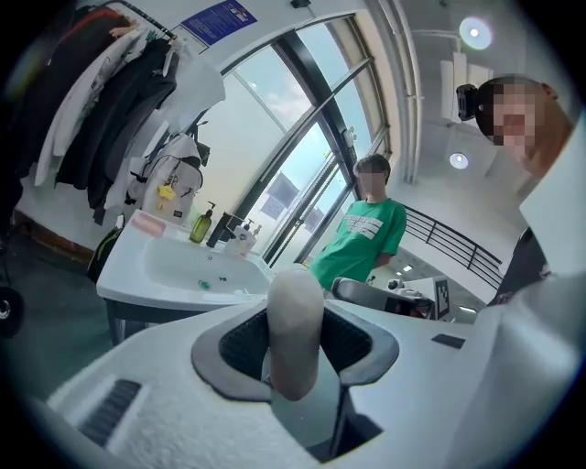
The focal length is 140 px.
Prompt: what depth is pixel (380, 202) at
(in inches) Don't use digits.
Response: thirty-two inches

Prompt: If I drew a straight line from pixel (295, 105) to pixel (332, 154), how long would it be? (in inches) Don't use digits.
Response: thirty-eight inches

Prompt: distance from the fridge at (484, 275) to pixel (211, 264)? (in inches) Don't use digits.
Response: not in frame

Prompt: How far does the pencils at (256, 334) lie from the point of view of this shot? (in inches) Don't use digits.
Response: pencils not visible

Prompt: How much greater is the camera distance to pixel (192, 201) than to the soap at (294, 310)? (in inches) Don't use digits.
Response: twenty-one inches

